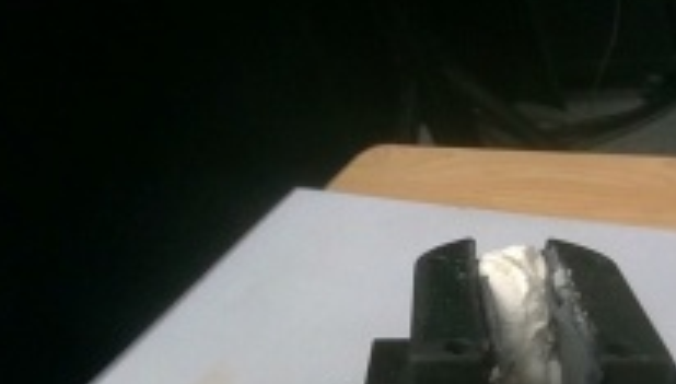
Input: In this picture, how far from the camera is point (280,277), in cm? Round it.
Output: 56 centimetres
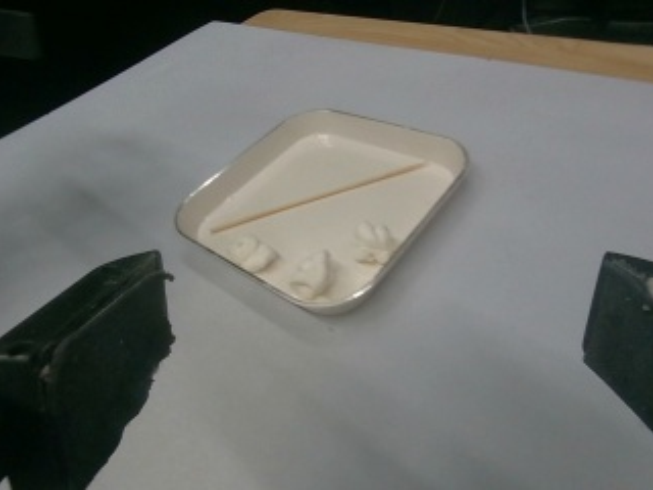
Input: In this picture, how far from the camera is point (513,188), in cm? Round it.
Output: 27 centimetres
